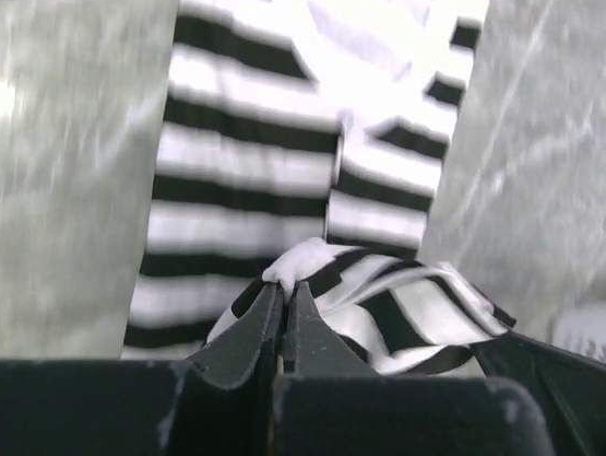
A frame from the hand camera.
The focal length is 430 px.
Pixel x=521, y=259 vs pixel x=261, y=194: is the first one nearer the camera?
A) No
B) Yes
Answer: A
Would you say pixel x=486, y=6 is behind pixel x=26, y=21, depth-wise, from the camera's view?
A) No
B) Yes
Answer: B
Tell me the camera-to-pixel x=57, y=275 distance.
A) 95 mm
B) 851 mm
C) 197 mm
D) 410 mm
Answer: C
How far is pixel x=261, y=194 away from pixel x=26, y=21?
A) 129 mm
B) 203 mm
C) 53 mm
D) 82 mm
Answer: A
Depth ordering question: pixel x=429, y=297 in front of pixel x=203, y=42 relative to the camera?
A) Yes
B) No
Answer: A
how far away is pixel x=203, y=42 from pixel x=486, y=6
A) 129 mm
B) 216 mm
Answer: B
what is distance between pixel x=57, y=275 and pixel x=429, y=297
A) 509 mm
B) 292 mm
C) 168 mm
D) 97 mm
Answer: C
